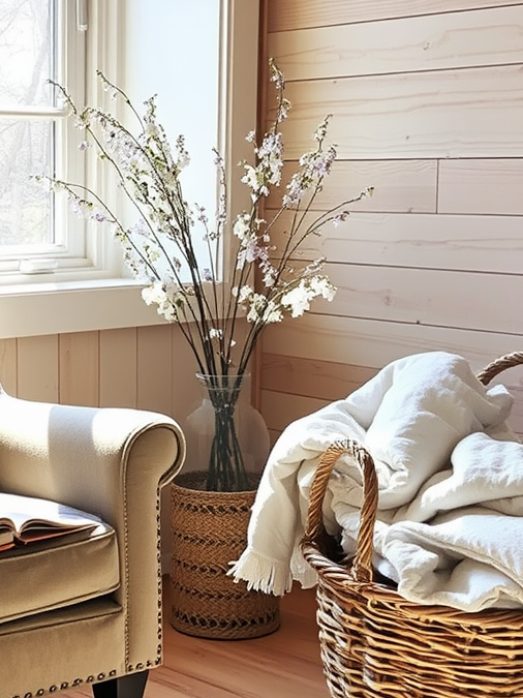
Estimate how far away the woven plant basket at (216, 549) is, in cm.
303.7
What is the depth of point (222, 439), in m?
3.080
